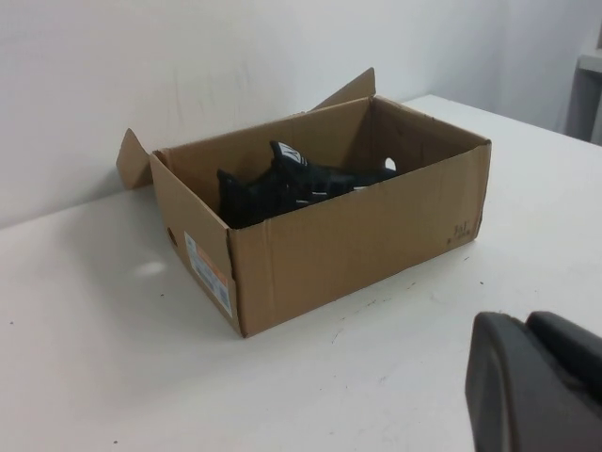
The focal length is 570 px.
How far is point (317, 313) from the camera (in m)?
0.587
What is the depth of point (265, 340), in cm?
55.6
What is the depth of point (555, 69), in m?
1.354
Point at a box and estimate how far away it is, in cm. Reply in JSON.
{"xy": [268, 272], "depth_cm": 53.3}
